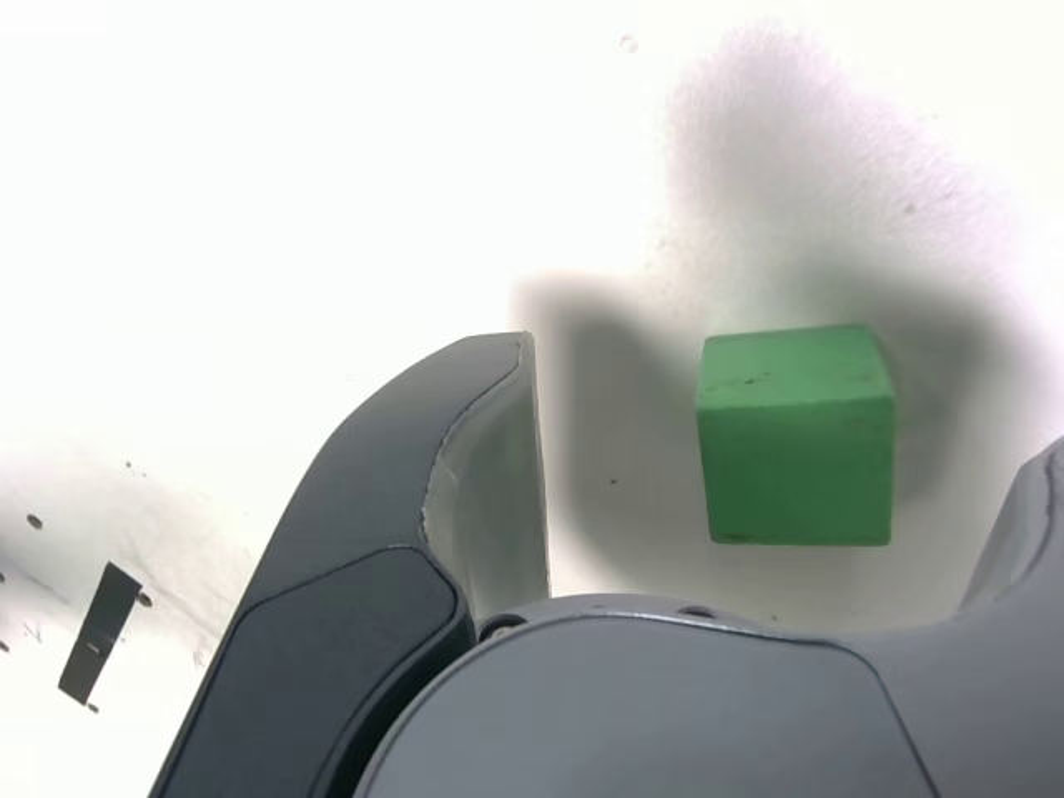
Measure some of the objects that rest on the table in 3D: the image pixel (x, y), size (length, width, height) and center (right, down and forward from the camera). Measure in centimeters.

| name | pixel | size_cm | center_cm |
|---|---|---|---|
| green cube | [797, 426] | [4.2, 4.1, 3.7] | [6.5, 0.7, 16.3] |

